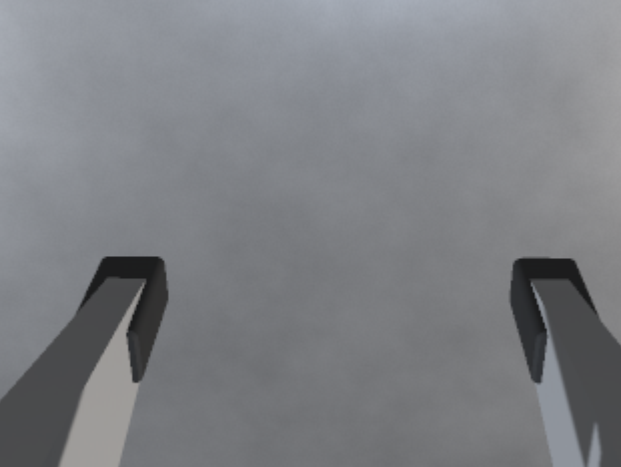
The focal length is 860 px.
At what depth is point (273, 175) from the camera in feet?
1.165

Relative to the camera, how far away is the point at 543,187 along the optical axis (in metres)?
0.349

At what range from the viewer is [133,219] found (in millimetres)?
370

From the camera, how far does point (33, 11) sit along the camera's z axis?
12.93 inches

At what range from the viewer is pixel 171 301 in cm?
39.0
